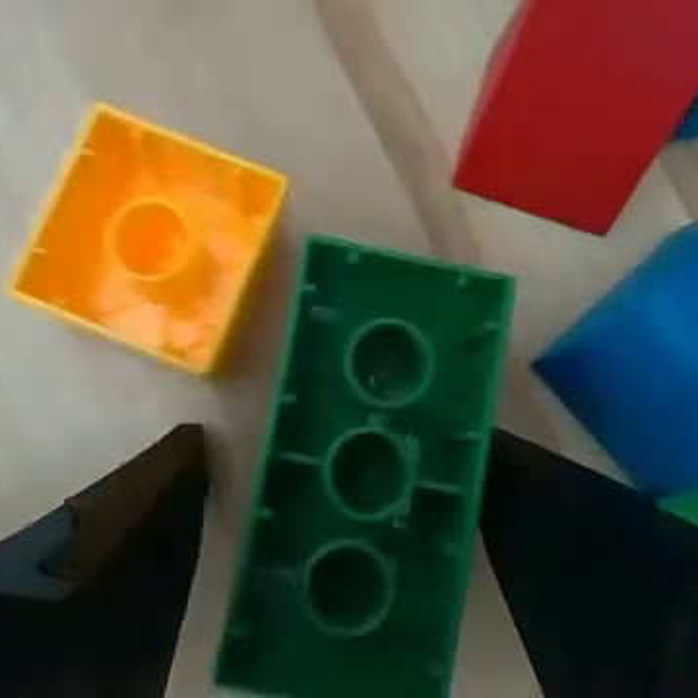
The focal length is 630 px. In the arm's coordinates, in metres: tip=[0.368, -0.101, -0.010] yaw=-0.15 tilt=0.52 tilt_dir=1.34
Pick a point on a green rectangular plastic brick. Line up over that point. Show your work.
Green rectangular plastic brick: at (363, 466)
Spot straight below the gripper: (344, 464)
Error right in the image ≈ -0.001 m
Error up in the image ≈ 0.000 m
Image right, in the arm's axes = (cos(yaw), sin(yaw)) = (cos(-0.15), sin(-0.15)) = (0.989, -0.149)
Image up, in the arm's axes = (-sin(yaw), cos(yaw)) = (0.149, 0.989)
Move = error right × image right + error up × image up = -0.001 × (0.989, -0.149) + 0.000 × (0.149, 0.989) = (-0.001, 0.000) m
Goal = tip + move = (0.368, -0.101) + (-0.001, 0.000) = (0.367, -0.101) m
Length of the move = √((-0.001)² + 0.000²) = 0.001 m
Lined up before moving (within 0.02 m)? 0.001 < 0.02, so yes
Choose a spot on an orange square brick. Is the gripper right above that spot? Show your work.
Orange square brick: at (152, 237)
Spot straight below the gripper: (344, 464)
Error right in the image ≈ -0.032 m
Error up in the image ≈ 0.036 m
Image right, in the arm's axes = (cos(yaw), sin(yaw)) = (cos(-0.15), sin(-0.15)) = (0.989, -0.149)
Image up, in the arm's axes = (-sin(yaw), cos(yaw)) = (0.149, 0.989)
Move = error right × image right + error up × image up = -0.032 × (0.989, -0.149) + 0.036 × (0.149, 0.989) = (-0.026, 0.040) m
Goal = tip + move = (0.368, -0.101) + (-0.026, 0.040) = (0.342, -0.061) m
Length of the move = √((-0.026)² + 0.040²) = 0.048 m
Lined up (within 0.02 m)? 0.048 ≥ 0.02, so no
